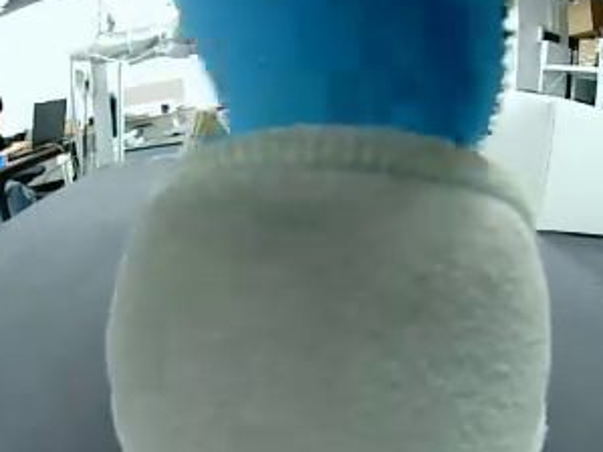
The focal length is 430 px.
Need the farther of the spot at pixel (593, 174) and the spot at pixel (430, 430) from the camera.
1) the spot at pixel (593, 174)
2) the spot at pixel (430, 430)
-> 1) the spot at pixel (593, 174)
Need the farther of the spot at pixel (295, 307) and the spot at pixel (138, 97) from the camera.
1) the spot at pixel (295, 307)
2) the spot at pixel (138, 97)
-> 2) the spot at pixel (138, 97)
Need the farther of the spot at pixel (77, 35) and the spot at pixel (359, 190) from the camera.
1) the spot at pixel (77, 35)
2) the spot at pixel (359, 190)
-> 1) the spot at pixel (77, 35)
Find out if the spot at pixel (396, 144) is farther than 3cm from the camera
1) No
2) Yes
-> 2) Yes
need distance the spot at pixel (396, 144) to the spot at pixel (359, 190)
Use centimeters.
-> 0.8cm
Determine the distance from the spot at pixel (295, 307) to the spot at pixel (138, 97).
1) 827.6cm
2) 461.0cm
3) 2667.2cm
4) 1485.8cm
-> 2) 461.0cm
